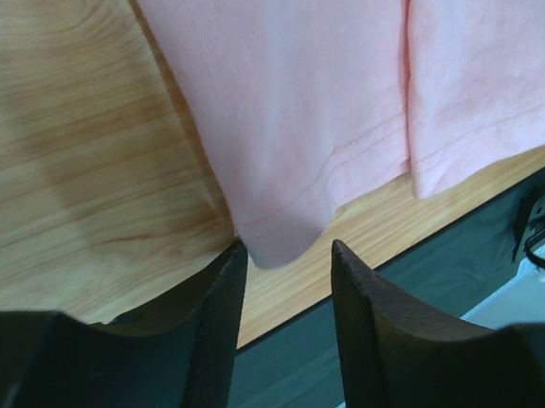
Estimate depth: the spot at (481,47). Answer in centimeters. Round it. Use a full sentence. The spot at (481,47) lies at roughly 15 cm from the camera.
Which is closest to the camera between the spot at (399,197) and the spot at (457,310)? Use a full sentence. Between the spot at (399,197) and the spot at (457,310), the one more in the foreground is the spot at (399,197).
Give the 3D distance separating the spot at (457,310) and the spot at (408,246). Answer in centimeters. Round it. Use a full sentence. Measured point to point, the spot at (457,310) and the spot at (408,246) are 12 cm apart.
Checking: how far is the spot at (408,246) from my camera right now? Answer in centimeters. Round it. Use a full sentence. From where the picture was taken, the spot at (408,246) is about 21 cm away.
What is the depth value of the spot at (398,205)? Answer in centimeters. Round it. Use a full sentence. In this image, the depth of the spot at (398,205) is roughly 19 cm.
Judging from the image, how far is the spot at (0,161) from the spot at (481,47)? Answer in centimeters. Round it. Use a full sentence. The spot at (0,161) and the spot at (481,47) are 18 cm apart.
